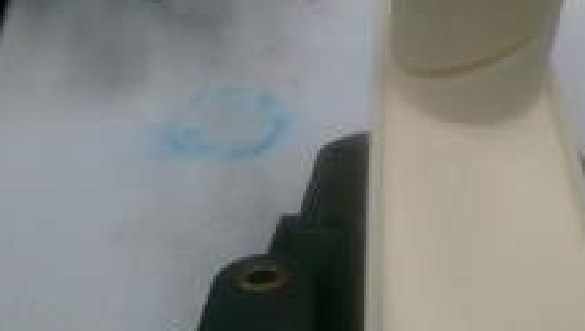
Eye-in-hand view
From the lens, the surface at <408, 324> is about 7.1cm away.
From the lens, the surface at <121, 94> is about 27.6cm away.
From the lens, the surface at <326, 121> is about 24.6cm away.
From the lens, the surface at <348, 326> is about 7.7cm away.
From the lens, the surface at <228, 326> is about 6.7cm away.
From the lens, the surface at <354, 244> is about 8.2cm away.
